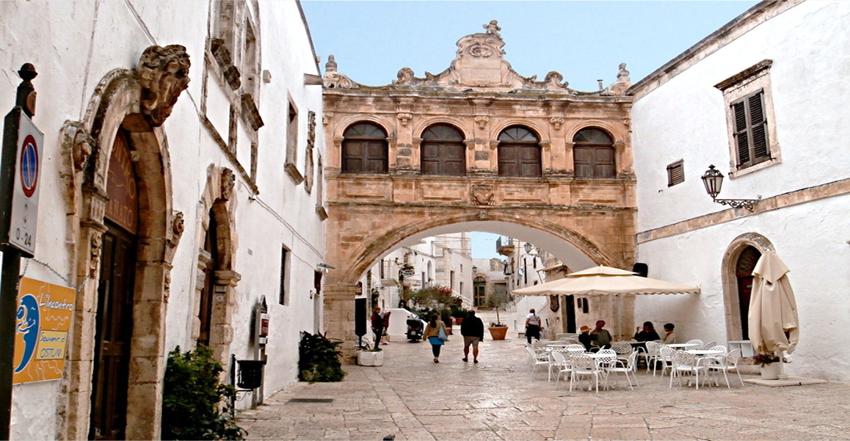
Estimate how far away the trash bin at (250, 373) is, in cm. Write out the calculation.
Opposite edges: (250, 360), (250, 390)
True span ~ 30.1 cm
Apparent span = 390 - 360 = 30 px
Focal length ~ 680 px
Distance from the camera = focal length * true span / apparent span = 680 * 30.1 / 30 = 682.3 cm
